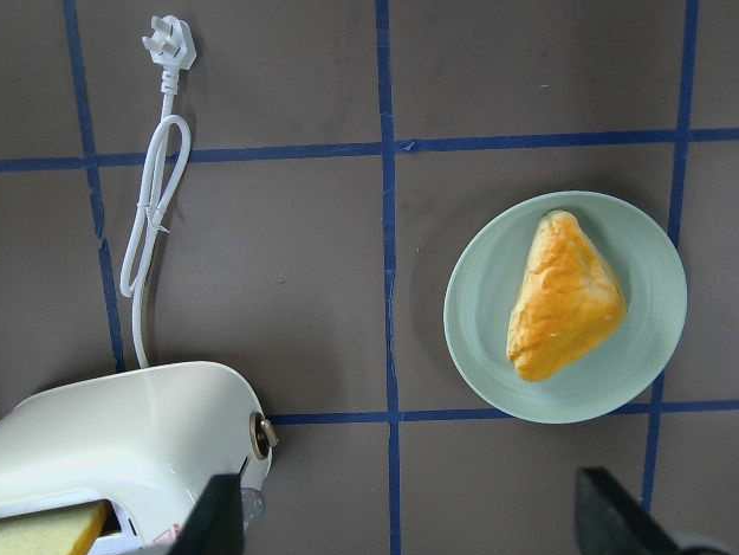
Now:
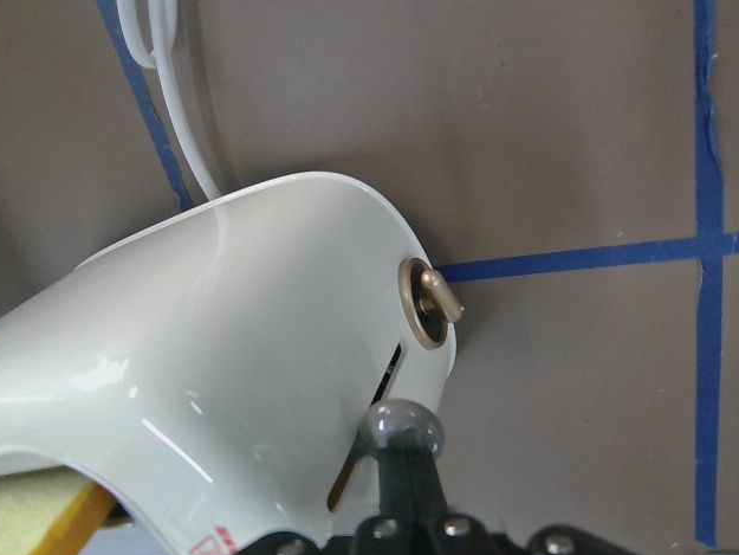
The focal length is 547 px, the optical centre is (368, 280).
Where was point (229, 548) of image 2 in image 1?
[176, 535]
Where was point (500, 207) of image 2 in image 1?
[301, 389]
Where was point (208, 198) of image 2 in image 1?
[139, 365]
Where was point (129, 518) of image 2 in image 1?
[116, 530]
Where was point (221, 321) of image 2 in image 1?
[180, 437]
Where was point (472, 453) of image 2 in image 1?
[271, 531]
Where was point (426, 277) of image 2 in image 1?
[262, 423]
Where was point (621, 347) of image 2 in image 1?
[354, 465]
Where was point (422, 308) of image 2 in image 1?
[259, 438]
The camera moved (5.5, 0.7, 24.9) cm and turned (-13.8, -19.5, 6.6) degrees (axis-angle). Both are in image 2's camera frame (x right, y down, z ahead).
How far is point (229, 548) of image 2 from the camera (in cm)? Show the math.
Same point in image 1: (176, 535)
Lens distortion: small
With the camera's turn undone = (176, 535) rotated by (13.8, 19.5, -6.6) degrees = (396, 387)
Shift in x = 396 - 229 = 167 px
Pixels from centre = 396 - 368 = 28 px
Depth = (focal length * move right - pixels from centre * move ahead) / shift = (547 * 5.5 - 28 * 24.9) / 167 = (3008.5 - 697.2) / 167 = 2311.3 / 167 = 13.8 cm
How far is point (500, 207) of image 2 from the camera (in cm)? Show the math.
Same point in image 1: (301, 389)
Lens distortion: small
With the camera's turn undone = (301, 389) rotated by (13.8, 19.5, -6.6) degrees = (495, 252)
Shift in y = 252 - 207 = 45 px
Pixels from centre = 252 - 280 = -28 px
Depth = (focal length * move down - pixels from centre * move ahead) / shift = (547 * 0.7 - (-28) * 24.9) / 45 = (382.9 - (-697.2)) / 45 = 1080.1 / 45 = 24.0 cm
